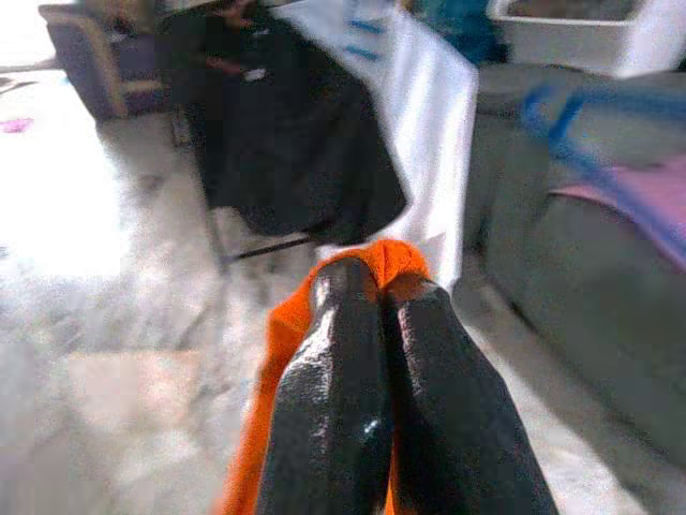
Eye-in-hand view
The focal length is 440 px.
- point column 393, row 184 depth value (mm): 723
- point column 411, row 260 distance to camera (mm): 99
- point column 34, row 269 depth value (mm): 1225
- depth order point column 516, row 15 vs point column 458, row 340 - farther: point column 516, row 15
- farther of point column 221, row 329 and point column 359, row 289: point column 221, row 329
